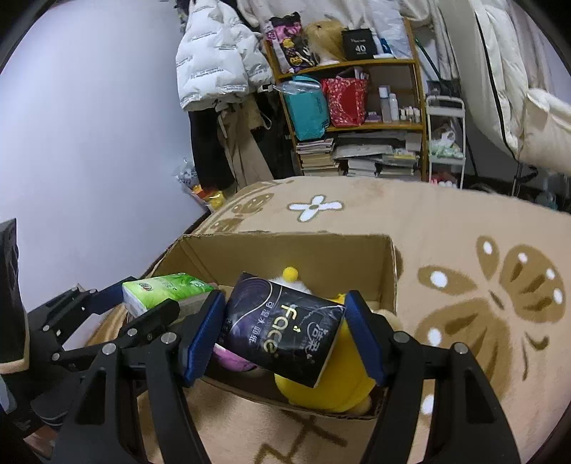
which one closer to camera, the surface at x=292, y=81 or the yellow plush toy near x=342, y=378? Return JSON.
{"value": "yellow plush toy near x=342, y=378"}

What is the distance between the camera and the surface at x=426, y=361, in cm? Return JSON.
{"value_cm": 6}

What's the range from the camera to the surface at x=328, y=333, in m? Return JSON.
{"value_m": 0.10}

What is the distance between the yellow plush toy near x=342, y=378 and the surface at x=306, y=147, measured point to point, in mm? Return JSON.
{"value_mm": 1121}

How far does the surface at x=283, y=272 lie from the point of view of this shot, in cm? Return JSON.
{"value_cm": 24}

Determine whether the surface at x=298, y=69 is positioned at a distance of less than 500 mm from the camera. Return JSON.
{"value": false}

